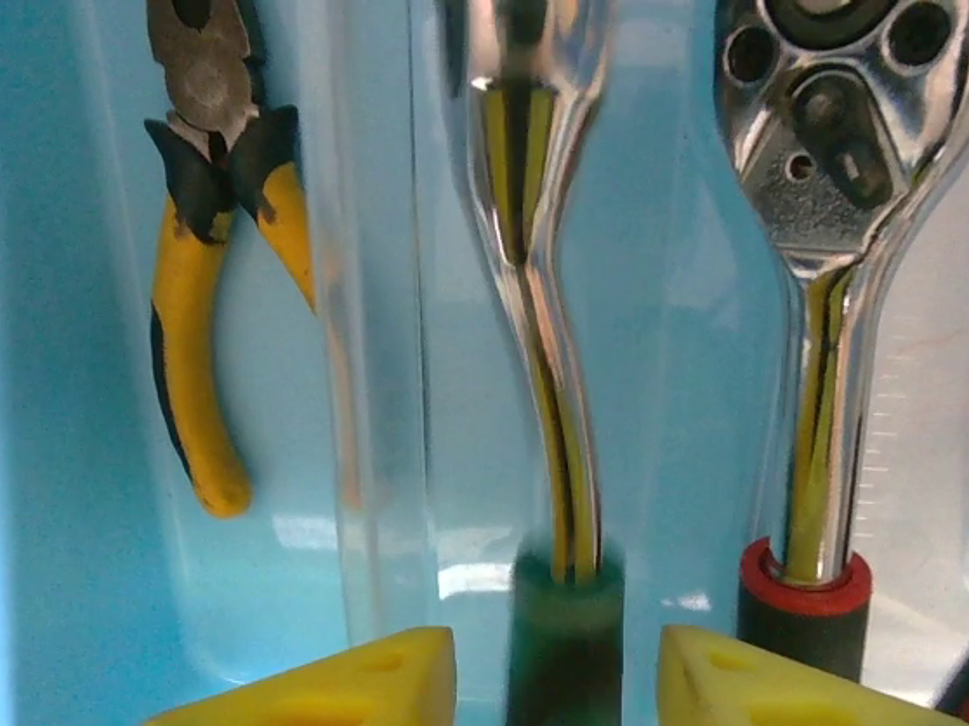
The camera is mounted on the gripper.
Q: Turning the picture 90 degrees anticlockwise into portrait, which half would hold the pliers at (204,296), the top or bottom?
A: Bottom
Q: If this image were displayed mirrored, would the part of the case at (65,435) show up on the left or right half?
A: Right
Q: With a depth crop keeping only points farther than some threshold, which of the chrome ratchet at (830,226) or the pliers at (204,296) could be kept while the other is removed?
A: The pliers
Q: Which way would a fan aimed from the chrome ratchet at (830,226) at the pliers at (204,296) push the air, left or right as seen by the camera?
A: Left
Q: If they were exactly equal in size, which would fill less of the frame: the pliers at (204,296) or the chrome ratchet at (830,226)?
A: The pliers
